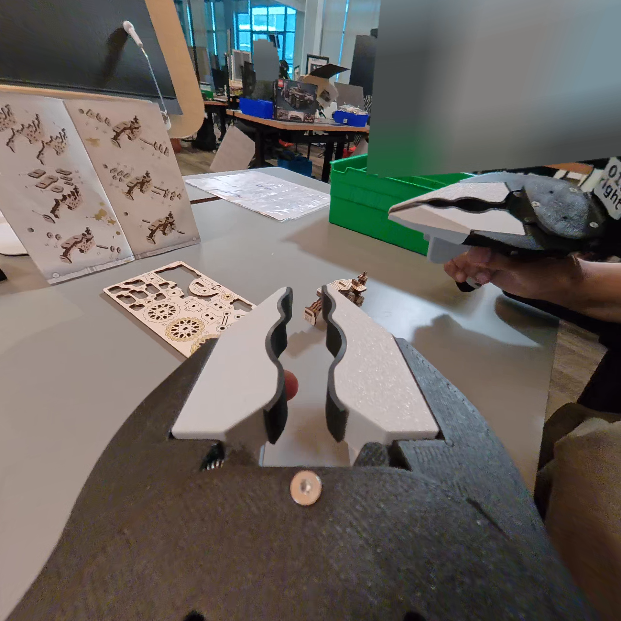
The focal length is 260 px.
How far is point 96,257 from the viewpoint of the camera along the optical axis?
29.8cm

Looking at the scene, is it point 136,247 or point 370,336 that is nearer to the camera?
point 370,336

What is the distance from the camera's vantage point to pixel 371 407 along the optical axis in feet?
0.229

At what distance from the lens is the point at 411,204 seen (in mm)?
221

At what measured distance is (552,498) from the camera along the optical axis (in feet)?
0.532

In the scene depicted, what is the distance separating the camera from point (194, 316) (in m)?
0.262

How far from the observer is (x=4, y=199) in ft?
0.792

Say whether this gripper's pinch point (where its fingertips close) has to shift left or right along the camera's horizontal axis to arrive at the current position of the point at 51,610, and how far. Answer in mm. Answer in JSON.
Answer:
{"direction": "left", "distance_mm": 39}

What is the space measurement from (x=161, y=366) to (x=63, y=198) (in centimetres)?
21.8

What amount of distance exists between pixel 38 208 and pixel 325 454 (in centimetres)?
35.3

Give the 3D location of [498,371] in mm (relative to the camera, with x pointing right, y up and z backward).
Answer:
(185, -60, -256)

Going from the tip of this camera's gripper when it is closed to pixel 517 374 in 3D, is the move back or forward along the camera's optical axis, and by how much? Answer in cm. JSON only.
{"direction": "forward", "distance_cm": 10.4}

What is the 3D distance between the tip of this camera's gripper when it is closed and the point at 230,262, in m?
0.232

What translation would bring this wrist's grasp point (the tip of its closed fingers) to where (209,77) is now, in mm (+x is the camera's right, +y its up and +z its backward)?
(-1832, 4216, -4584)

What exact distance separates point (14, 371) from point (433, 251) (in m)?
0.358

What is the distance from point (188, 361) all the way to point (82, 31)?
1.363 ft

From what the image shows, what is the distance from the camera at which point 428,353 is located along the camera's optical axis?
265 millimetres

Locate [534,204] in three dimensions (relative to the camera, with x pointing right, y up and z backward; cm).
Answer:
(18.1, 8.6, -21.1)

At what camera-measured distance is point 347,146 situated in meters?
3.867

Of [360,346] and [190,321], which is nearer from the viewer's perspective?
[360,346]

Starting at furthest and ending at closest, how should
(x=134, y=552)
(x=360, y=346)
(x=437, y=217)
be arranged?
(x=437, y=217), (x=360, y=346), (x=134, y=552)

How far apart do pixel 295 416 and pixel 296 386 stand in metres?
0.023

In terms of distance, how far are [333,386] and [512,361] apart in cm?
28.2

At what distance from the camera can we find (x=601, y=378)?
336 millimetres

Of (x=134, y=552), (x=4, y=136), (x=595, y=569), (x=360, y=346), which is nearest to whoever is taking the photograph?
(x=134, y=552)

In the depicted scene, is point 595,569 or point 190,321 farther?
point 190,321

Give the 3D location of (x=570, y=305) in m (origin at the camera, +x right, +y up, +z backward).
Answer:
(0.275, 0.005, -0.276)
